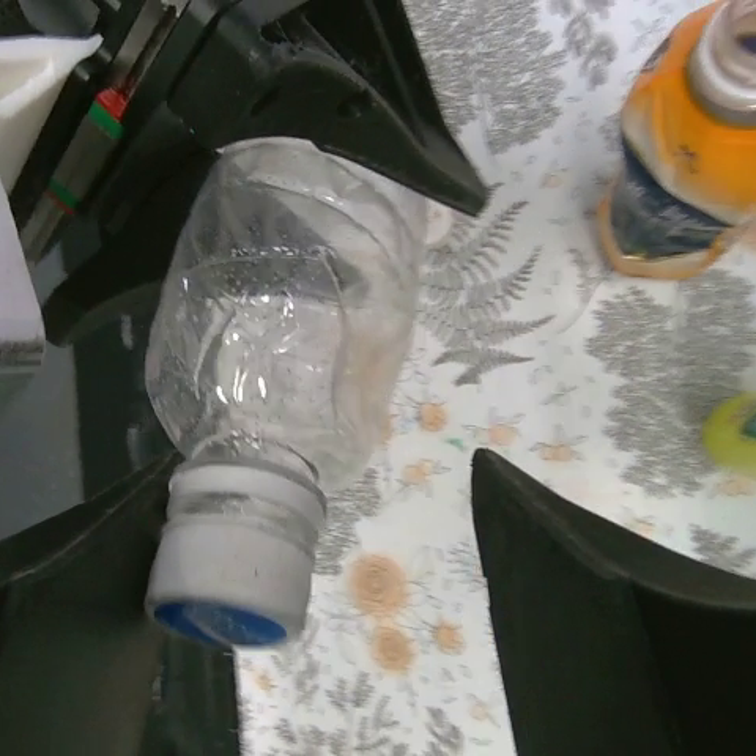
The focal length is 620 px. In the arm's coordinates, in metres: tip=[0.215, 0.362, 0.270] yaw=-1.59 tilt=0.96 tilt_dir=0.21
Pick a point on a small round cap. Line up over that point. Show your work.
Small round cap: pixel (227, 591)
Spot straight below the gripper: (331, 464)
Error right in the image ≈ -0.003 m
Error up in the image ≈ -0.018 m
Image right, in the arm's axes = (cos(yaw), sin(yaw)) = (cos(-1.59), sin(-1.59)) = (-0.019, -1.000)
Image up, in the arm's axes = (-sin(yaw), cos(yaw)) = (1.000, -0.019)
Move = error right × image right + error up × image up = -0.003 × (-0.019, -1.000) + (-0.018) × (1.000, -0.019) = (-0.018, 0.003) m
New position = tip + move = (0.215, 0.362) + (-0.018, 0.003) = (0.197, 0.365) m
Distance to move = √((-0.018)² + 0.003²) = 0.018 m
Lined up to begin with (within 0.02 m)? 0.018 < 0.02, so yes
